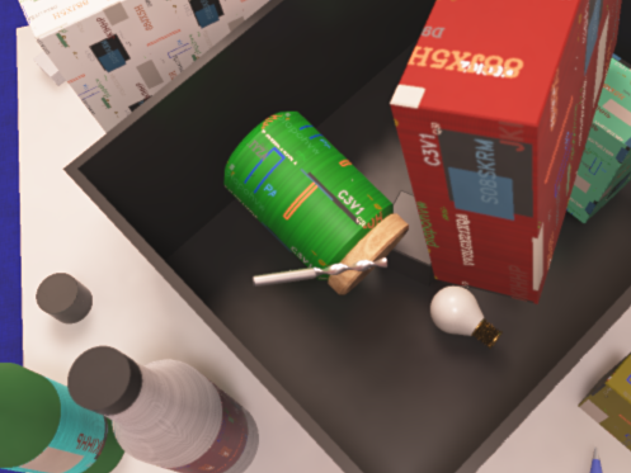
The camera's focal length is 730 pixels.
Input: Give the depth of the bottle @ <166, 414> relative to the camera. A rough figure will do.
Output: 0.39 meters
Input: which is deeper the surface at <372, 256> or the cylinder @ <64, 298>
Output: the cylinder @ <64, 298>
Input: How far away does the surface at <409, 344> sit from the point where this was shot? A rough figure will do.
Output: 0.56 meters
Input: Compute the norm of the vector from the bottle @ <166, 414> to the cylinder @ <64, 298>. A rough figure will do.
Output: 0.23 meters
Input: How far is it from the surface at <283, 189> over to the surface at <598, 113>? A rough figure will do.
Output: 0.22 meters
Input: Give the 3D distance separating the surface at <409, 344> and the surface at <17, 370>. A rough figure will do.
Output: 0.28 meters
Input: does the camera sit more than 0.8 meters from the surface at <598, 113>
Output: no
